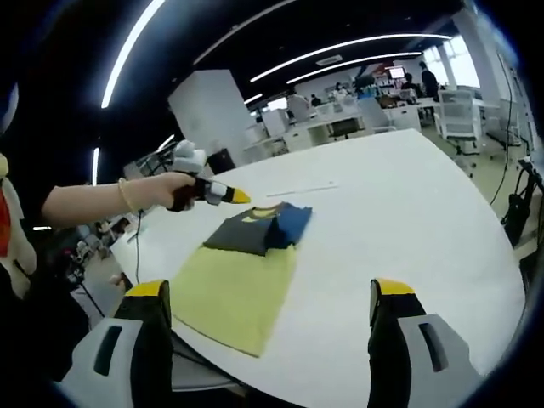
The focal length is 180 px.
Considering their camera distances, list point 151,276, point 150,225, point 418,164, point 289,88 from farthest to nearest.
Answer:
point 289,88, point 150,225, point 151,276, point 418,164

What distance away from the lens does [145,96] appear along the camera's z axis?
8.042 feet

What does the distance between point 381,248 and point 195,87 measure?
3.58 m

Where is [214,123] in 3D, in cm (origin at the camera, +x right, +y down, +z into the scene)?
(-96.6, -142.3, 286.8)

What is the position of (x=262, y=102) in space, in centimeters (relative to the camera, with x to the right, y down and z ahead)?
(-22.1, -324.1, 510.3)

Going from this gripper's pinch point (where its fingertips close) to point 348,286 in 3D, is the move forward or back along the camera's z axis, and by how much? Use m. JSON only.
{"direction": "forward", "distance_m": 0.125}

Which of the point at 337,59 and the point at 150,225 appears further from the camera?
the point at 337,59

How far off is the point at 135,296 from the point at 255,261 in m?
0.35

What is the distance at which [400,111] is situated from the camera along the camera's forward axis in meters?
1.55

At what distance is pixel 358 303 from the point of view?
218 mm

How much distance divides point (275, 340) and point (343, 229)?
0.27 m

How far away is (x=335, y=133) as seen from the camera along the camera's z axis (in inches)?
118.83

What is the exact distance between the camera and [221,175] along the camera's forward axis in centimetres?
154.8

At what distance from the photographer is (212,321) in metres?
0.29

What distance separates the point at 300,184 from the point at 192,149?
45.4 cm

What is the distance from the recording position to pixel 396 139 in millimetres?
699

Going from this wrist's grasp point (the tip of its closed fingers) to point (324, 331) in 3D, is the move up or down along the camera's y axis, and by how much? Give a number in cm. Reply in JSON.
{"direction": "down", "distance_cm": 12.9}

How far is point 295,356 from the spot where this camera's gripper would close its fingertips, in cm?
16.9

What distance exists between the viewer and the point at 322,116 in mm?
2198

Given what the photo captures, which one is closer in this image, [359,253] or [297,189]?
[359,253]

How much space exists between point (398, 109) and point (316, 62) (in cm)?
445.6

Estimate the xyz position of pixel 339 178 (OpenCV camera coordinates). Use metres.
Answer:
(0.250, -0.092, 0.601)

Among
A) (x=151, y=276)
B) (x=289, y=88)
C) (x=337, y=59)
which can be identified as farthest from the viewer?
(x=289, y=88)

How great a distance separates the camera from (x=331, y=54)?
13.002ft

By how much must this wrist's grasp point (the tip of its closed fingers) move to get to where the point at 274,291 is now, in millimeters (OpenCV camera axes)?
(0, 107, 181)

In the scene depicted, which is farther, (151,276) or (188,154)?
(151,276)

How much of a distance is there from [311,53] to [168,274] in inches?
208.31
